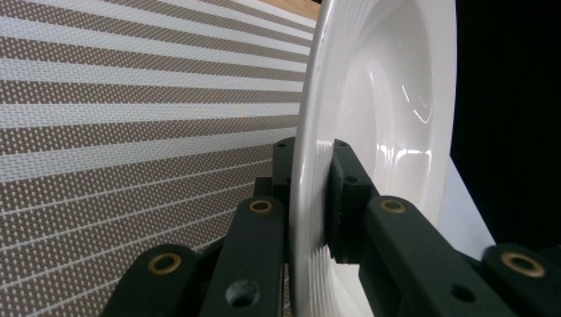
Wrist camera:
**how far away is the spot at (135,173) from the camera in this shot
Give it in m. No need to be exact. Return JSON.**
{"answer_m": 0.14}

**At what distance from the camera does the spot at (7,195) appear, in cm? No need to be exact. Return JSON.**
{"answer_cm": 11}

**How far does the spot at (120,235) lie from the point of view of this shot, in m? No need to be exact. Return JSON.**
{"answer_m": 0.13}

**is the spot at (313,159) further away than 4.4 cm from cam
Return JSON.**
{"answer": true}

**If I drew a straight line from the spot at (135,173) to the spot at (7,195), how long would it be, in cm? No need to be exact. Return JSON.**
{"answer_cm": 5}

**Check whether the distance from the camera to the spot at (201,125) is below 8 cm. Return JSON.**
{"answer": false}

